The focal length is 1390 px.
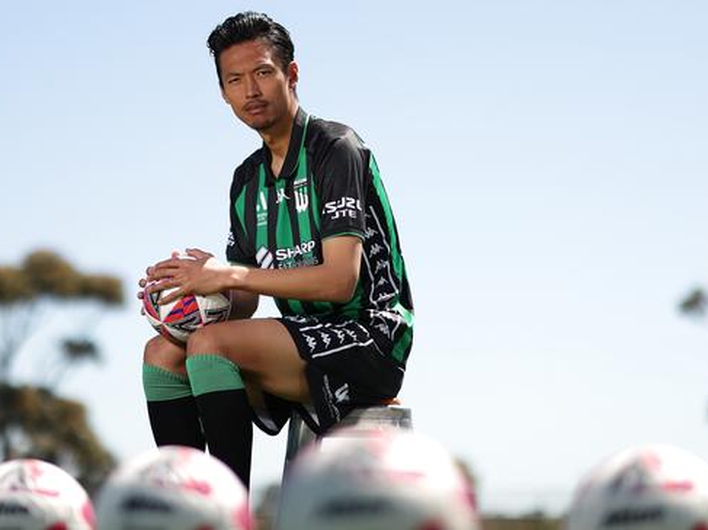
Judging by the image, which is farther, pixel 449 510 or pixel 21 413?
pixel 21 413

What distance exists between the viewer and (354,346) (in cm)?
577

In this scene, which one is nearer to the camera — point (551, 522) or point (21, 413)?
point (551, 522)

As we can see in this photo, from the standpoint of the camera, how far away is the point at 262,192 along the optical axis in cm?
638

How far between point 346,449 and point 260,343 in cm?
180

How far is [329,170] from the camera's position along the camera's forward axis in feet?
19.5

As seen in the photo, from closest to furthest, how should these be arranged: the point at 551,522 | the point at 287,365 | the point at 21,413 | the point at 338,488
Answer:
the point at 338,488 < the point at 287,365 < the point at 551,522 < the point at 21,413

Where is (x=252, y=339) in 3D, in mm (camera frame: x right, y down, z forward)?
(-405, 295, 5524)

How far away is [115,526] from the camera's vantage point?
4068 millimetres

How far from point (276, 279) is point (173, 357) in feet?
1.95

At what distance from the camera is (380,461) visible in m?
3.71

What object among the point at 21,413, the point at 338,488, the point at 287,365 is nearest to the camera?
the point at 338,488

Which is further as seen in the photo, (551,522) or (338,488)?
(551,522)

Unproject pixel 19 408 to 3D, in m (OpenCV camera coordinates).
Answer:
(-9.02, 3.88, 37.39)

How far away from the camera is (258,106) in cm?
609

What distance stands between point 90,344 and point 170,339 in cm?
3478

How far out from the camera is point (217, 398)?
542 cm

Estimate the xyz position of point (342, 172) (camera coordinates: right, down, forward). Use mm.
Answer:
(-50, -397, 5922)

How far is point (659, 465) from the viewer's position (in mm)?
3981

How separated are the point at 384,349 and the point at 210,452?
3.00 ft

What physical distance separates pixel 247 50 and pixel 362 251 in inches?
40.0

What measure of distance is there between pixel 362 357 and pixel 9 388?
110ft

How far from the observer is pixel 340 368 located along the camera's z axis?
5.73m
